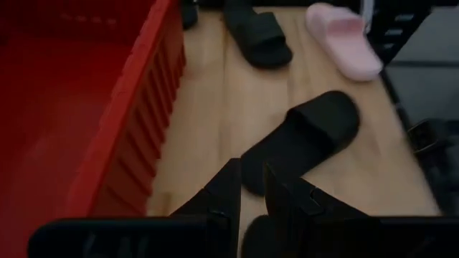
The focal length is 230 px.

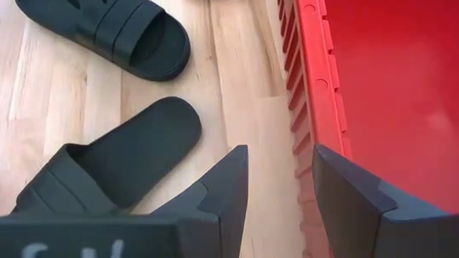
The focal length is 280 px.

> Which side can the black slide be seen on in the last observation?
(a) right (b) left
b
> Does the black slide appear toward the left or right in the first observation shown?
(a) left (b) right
b
